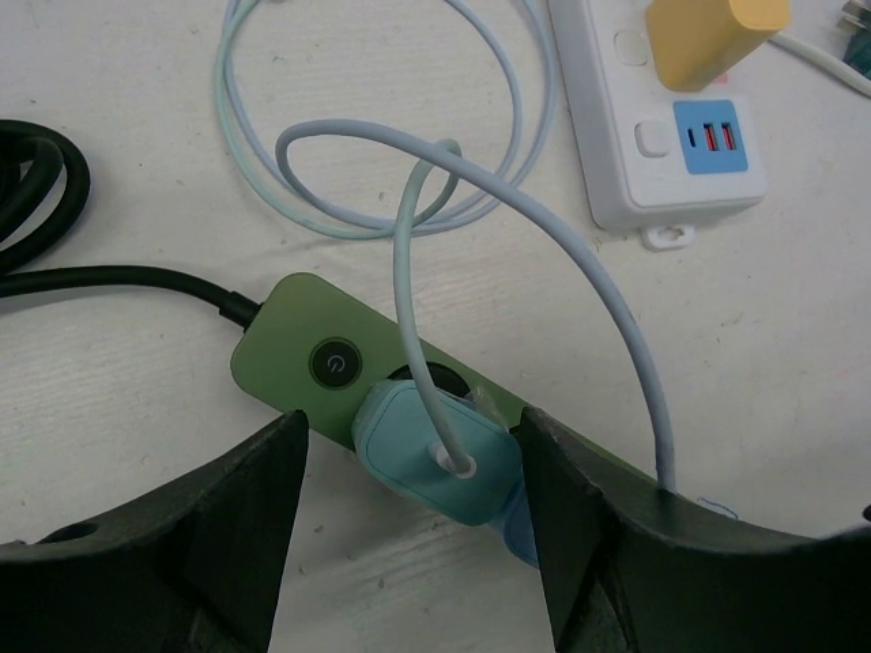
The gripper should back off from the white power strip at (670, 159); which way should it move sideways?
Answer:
Left.
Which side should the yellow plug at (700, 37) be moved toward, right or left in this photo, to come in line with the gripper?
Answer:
Left.
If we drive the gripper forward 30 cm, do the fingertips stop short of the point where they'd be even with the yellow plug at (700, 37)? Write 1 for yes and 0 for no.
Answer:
0
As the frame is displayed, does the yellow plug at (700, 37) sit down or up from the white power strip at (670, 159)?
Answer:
Up.
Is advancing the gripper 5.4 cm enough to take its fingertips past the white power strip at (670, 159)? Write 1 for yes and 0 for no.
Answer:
0
